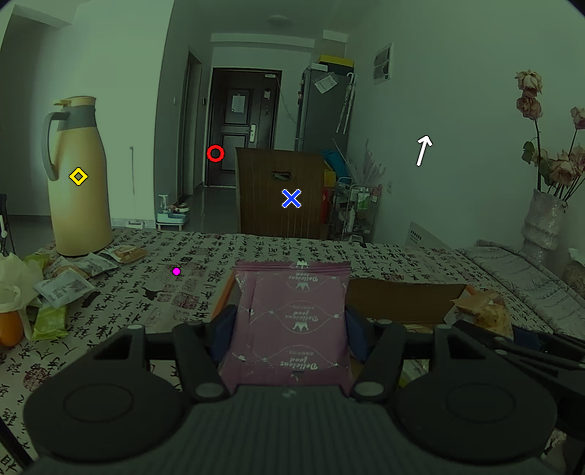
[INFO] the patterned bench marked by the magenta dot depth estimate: 0.44 metres
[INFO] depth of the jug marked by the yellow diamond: 0.38 metres
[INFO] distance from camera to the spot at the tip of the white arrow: 1.37 metres
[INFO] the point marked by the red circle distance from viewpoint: 4.38 metres
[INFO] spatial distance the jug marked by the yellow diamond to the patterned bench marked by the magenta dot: 0.27 metres
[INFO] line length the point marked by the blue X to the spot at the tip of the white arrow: 0.93 metres
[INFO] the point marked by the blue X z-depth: 1.15 metres
